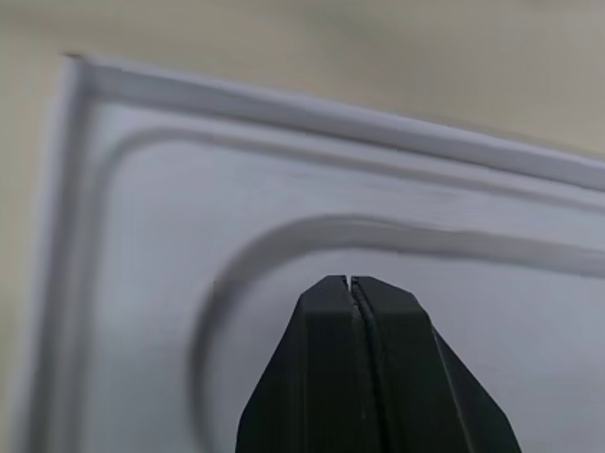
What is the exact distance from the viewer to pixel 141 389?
0.095 m

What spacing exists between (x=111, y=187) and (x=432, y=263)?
0.068 meters

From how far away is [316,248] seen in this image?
4.55 inches

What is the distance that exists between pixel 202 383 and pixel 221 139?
50 millimetres

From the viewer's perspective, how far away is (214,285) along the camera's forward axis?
0.108 m

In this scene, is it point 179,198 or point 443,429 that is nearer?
point 443,429

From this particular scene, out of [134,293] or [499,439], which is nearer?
[499,439]

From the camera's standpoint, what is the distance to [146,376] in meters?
0.096

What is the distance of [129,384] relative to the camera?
0.094m

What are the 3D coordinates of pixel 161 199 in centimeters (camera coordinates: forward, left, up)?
(10.9, 2.7, 0.5)

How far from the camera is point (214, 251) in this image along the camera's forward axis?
110mm

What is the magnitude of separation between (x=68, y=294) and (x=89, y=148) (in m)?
0.029

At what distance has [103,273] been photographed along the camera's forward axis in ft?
0.329

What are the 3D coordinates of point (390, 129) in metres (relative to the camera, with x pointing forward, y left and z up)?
(0.127, -0.020, 0.021)

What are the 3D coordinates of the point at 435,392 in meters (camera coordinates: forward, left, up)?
(0.064, -0.015, -0.019)

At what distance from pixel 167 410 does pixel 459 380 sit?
2.02 inches

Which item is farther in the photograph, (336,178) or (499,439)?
(336,178)

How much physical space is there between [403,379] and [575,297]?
0.298ft

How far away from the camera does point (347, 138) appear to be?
127 mm

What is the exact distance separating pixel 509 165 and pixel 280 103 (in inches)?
2.24

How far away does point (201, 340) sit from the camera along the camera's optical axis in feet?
0.338
